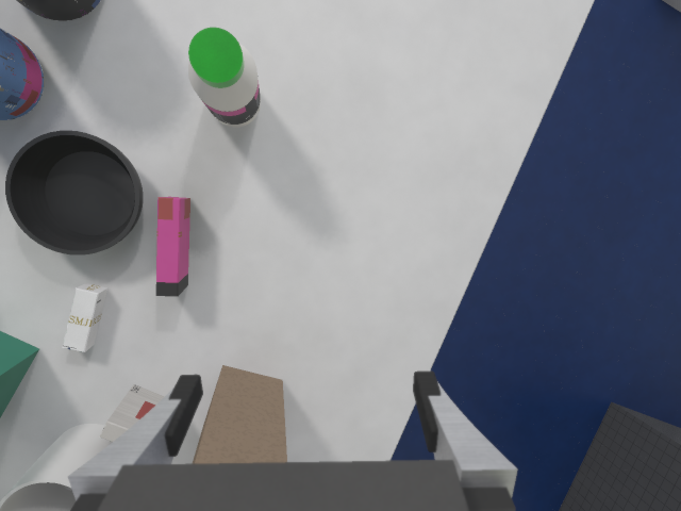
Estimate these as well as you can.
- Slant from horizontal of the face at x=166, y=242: 0°
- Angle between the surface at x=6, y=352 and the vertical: 0°
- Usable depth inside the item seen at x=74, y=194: 1.2 inches
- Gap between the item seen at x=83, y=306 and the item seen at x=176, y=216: 2.0 inches
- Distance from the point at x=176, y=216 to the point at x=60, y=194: 4.2 inches
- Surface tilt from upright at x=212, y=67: 90°
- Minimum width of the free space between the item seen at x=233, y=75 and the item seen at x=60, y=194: 2.9 inches
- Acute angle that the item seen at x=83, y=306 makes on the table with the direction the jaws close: 73°
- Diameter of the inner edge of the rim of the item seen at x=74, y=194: 3.4 inches
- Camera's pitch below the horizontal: 78°
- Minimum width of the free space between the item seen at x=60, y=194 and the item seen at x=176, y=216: 0.6 inches
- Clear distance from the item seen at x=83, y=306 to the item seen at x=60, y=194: 1.2 inches
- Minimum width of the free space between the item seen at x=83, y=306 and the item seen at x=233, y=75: 6.8 inches
